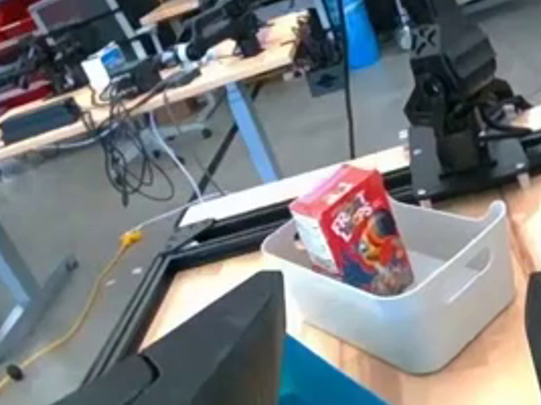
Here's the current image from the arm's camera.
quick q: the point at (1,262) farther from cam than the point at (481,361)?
yes
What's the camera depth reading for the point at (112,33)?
approximately 3.7 m
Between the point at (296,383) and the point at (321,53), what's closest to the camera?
the point at (296,383)
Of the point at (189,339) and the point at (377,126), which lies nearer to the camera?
the point at (189,339)
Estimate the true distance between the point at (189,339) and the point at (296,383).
approximately 0.4 m
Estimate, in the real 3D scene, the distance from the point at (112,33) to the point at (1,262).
approximately 1.4 m
